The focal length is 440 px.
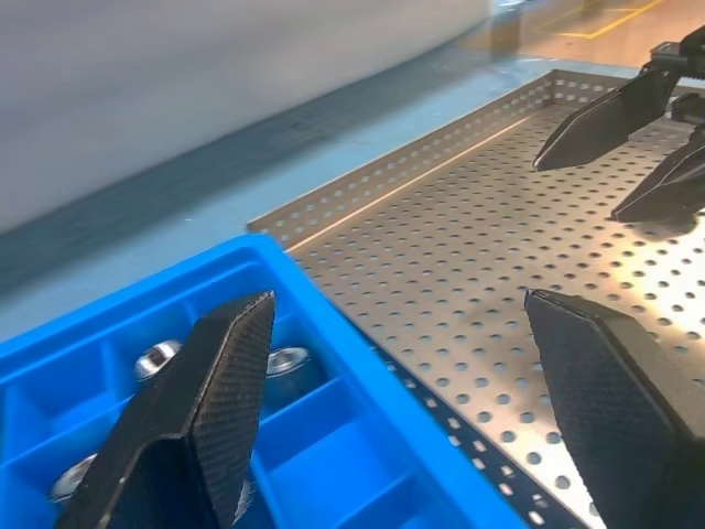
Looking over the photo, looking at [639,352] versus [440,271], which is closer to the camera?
[639,352]

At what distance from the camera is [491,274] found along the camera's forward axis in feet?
1.040

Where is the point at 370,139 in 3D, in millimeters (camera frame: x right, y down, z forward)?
(22, -165, 546)

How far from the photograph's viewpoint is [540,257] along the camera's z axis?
322mm

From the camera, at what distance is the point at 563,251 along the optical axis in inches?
12.65

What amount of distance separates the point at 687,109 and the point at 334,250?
25.8cm

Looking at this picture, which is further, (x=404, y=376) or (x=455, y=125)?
(x=455, y=125)

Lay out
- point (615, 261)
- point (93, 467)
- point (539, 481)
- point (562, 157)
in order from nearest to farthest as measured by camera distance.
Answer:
point (93, 467), point (539, 481), point (562, 157), point (615, 261)

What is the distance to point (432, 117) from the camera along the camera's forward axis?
22.19 inches

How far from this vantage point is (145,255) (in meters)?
0.426

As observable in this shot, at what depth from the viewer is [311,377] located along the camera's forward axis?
0.245m

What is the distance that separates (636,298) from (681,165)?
86 mm

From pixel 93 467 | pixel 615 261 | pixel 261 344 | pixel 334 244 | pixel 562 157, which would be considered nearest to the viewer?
pixel 93 467

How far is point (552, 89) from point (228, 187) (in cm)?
41.0

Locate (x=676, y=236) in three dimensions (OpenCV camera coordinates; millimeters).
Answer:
(236, -24, 309)

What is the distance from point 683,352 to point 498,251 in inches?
5.32

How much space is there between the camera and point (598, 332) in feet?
0.247

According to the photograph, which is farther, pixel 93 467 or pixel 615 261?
pixel 615 261

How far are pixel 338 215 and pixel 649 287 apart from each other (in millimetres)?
258

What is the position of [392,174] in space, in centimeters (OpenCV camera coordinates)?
(4.0, -9.6, 43.8)

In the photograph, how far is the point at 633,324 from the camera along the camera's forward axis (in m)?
0.076

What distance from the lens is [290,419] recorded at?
21.0cm

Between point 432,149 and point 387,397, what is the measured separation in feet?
1.091
